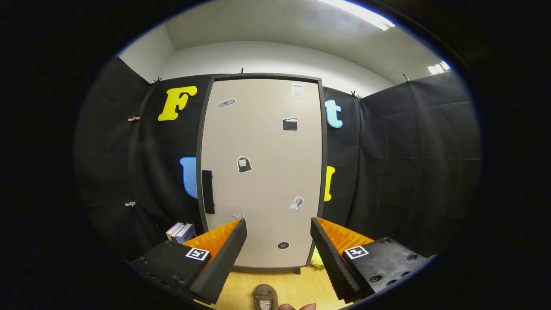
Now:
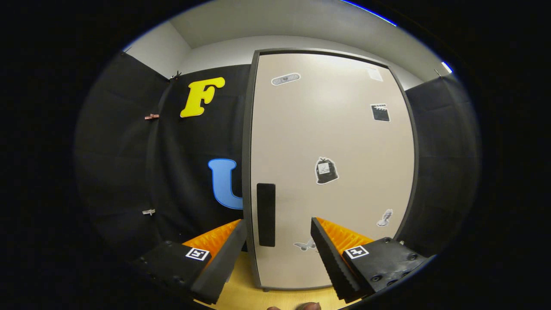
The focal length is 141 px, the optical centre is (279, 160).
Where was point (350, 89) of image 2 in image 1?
[270, 108]
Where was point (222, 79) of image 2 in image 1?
[195, 87]
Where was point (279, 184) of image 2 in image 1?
[216, 171]
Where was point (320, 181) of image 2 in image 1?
[240, 170]
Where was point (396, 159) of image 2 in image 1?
[302, 157]
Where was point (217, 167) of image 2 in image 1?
[186, 164]
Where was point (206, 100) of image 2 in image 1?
[180, 107]
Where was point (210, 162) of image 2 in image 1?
[181, 160]
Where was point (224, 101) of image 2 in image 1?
[195, 108]
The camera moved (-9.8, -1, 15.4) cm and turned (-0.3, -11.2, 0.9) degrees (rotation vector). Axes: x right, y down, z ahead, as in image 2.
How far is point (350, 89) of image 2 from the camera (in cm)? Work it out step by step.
Same point in image 1: (270, 108)
Lens distortion: too large to triangulate
Depth ≈ 22.4 cm
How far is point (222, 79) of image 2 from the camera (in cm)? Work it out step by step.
Same point in image 1: (195, 87)
Lens distortion: too large to triangulate
Depth ≈ 71.4 cm
